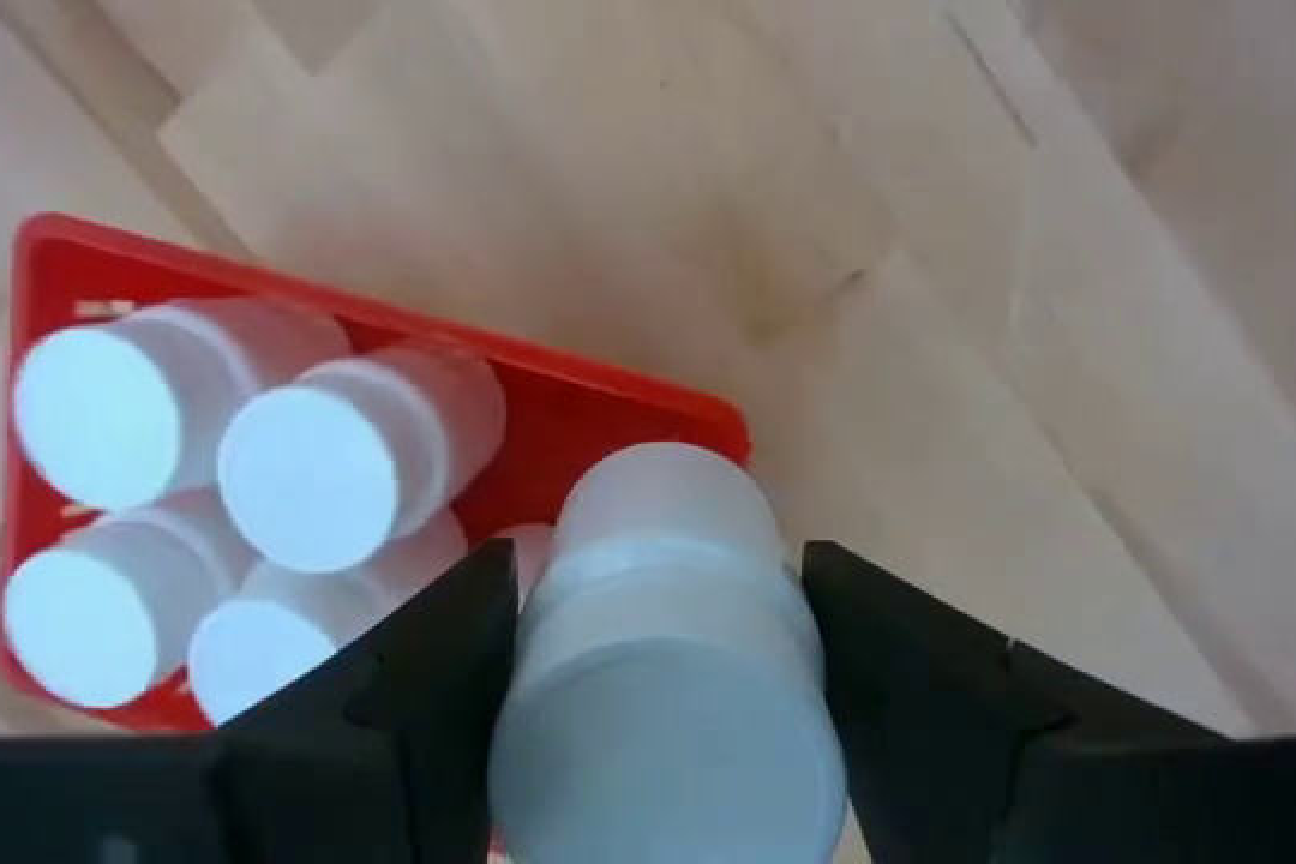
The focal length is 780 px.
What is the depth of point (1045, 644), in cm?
19.6
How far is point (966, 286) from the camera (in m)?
0.181
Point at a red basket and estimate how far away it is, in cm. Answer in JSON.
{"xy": [94, 272], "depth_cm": 16.0}
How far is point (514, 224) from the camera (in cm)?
19.5
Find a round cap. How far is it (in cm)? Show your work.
Pixel: (94, 404)
Opposite edges: (97, 327), (97, 507)
Span in pixels = 507 - 327 = 180 px
Actual span: about 3.3 cm
Depth = focal length * actual span / span in pixels = 780 * 3.3 / 180 = 14.3 cm
